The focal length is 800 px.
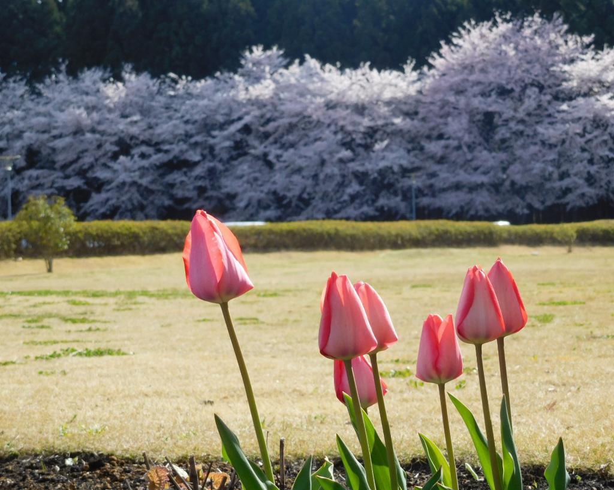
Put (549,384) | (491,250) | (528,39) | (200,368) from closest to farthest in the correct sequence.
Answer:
(549,384)
(200,368)
(491,250)
(528,39)

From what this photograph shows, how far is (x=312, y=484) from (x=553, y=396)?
3.34 meters

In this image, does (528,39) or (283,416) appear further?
(528,39)

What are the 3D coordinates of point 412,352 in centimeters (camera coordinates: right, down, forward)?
(92, 93, 691)

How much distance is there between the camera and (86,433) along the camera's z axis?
395cm

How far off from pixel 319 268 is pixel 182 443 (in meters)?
14.9

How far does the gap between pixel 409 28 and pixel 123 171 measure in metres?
14.6

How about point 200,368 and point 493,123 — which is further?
point 493,123

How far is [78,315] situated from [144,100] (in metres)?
23.0

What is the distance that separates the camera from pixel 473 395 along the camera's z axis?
4.91 meters

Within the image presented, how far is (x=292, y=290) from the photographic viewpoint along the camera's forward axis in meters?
13.2

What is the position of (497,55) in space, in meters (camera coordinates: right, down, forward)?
(6.53, -6.51, 27.38)

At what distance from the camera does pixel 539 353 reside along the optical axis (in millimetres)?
6551

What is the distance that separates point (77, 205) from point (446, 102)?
602 inches

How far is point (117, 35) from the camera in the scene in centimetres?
3675

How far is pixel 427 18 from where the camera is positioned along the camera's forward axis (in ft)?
114

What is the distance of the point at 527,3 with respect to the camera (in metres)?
32.8

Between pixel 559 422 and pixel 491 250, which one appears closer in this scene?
pixel 559 422

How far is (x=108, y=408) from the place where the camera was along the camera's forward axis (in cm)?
468

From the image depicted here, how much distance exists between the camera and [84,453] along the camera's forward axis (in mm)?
3611

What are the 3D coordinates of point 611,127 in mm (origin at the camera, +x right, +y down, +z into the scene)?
(9895, -3831, 25969)

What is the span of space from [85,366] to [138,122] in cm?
2604

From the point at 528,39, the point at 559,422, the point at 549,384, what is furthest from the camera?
the point at 528,39
